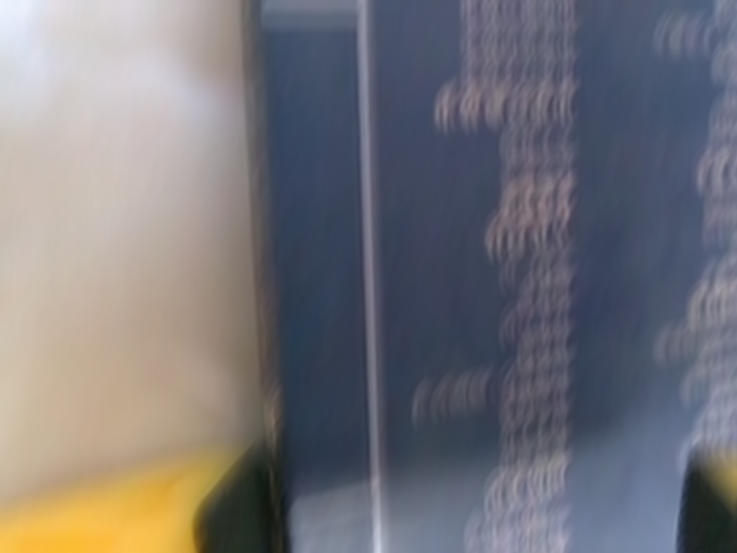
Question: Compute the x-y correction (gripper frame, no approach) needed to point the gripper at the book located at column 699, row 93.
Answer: Right: 2.6cm / up: 3.8cm.

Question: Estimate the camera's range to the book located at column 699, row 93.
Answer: ~9.9cm.

